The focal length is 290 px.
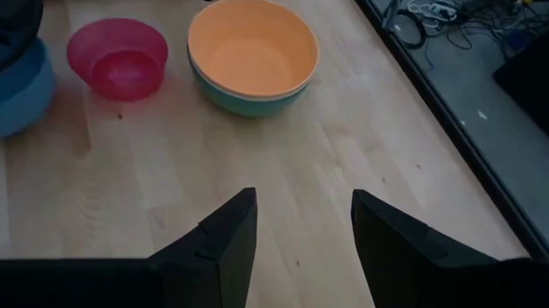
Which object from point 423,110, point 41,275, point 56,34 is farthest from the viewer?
point 423,110

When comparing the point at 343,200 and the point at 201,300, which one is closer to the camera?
the point at 201,300

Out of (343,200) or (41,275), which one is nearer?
(41,275)

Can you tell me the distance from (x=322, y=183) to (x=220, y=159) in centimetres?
14.3

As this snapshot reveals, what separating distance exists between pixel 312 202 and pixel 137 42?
34.0cm

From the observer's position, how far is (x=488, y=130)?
1.60 m

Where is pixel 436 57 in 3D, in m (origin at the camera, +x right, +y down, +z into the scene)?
(1.003, -0.604, 1.802)

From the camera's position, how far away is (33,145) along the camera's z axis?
13.57 inches

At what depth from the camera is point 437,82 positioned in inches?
66.86

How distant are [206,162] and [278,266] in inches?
6.21

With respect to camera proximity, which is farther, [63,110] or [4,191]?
[63,110]

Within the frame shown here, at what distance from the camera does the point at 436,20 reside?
1925 mm

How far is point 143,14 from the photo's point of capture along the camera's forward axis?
0.47 m

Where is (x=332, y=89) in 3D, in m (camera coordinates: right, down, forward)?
(0.096, -0.108, 0.486)

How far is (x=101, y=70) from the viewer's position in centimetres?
40.6

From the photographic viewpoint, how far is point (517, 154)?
1569 millimetres

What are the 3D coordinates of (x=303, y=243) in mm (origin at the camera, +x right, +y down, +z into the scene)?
(36, 111, 360)

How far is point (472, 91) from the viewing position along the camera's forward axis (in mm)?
1728

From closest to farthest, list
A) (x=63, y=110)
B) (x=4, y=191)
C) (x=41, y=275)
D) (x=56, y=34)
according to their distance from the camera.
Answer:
(x=41, y=275) < (x=4, y=191) < (x=63, y=110) < (x=56, y=34)

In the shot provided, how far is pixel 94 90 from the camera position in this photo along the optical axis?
389 millimetres

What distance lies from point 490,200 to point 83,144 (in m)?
0.59

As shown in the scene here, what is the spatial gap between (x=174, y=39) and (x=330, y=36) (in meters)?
0.28

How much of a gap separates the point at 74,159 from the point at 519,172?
75.53 inches
